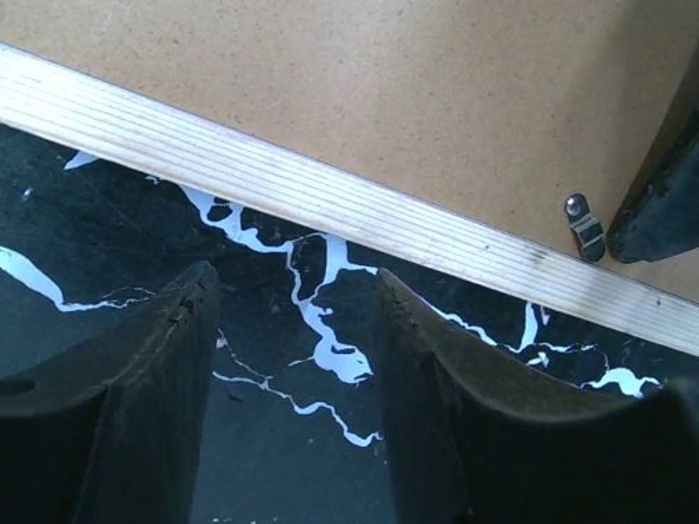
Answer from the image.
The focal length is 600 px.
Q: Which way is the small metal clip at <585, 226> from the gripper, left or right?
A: right
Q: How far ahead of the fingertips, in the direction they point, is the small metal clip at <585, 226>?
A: about 2.6 centimetres
